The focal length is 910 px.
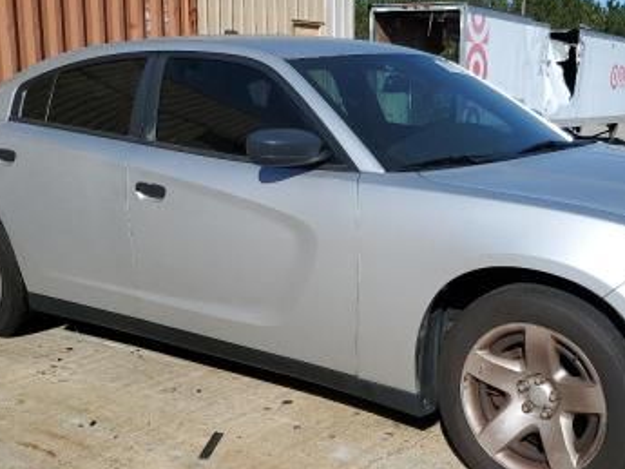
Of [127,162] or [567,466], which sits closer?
[567,466]

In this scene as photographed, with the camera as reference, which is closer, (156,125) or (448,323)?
(448,323)

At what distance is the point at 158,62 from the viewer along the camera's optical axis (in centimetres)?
429

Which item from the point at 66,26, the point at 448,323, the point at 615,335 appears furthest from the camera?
the point at 66,26

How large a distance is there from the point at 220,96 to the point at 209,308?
911mm

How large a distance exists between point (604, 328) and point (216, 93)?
79.2 inches

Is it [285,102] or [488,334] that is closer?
[488,334]

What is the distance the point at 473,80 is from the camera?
4520 millimetres

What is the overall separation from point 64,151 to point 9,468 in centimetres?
156

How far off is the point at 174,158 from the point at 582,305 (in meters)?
1.92

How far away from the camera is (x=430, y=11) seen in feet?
50.1

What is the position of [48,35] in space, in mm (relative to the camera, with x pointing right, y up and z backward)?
(-2806, 2124, -10214)

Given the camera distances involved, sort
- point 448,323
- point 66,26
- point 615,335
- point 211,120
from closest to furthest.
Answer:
point 615,335 < point 448,323 < point 211,120 < point 66,26

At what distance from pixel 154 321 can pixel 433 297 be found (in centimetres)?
150

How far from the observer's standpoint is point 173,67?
4233 mm

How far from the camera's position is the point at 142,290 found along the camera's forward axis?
13.7 feet

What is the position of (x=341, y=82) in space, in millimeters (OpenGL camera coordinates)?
(124, 636, -3862)

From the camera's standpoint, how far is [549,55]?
17542mm

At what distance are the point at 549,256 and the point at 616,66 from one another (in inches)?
739

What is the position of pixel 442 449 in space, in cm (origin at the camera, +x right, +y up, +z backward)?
(52, -86, -358)

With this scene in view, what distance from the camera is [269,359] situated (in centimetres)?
378

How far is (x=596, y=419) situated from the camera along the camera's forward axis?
2.91m

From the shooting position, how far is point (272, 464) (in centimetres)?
350
